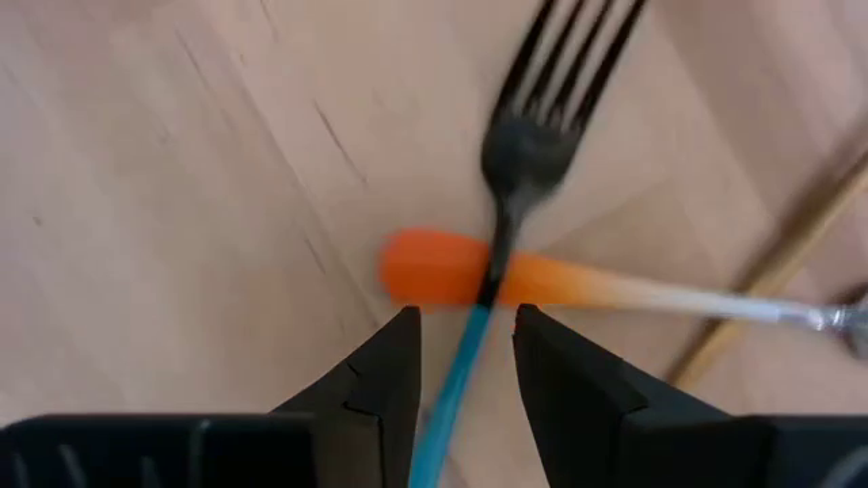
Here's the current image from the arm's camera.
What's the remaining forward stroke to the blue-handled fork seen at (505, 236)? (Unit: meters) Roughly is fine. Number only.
0.02
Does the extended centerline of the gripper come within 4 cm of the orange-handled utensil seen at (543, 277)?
yes
